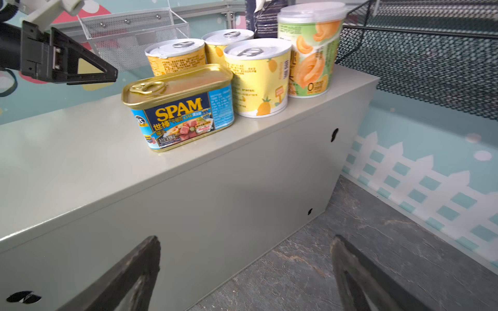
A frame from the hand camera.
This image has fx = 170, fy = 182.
Vertical misalignment, gripper frame, to the short yellow cans: how much and which way? No need to be exact. Don't use digits.
Seven centimetres up.

How far in front of the end effector tip, along its axis, is the short yellow cans? No need to be exact. Don't use digits.
Thirteen centimetres.

Relative to where the hand is now, is the flat gold-topped tin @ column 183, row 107 left or right?
Left.

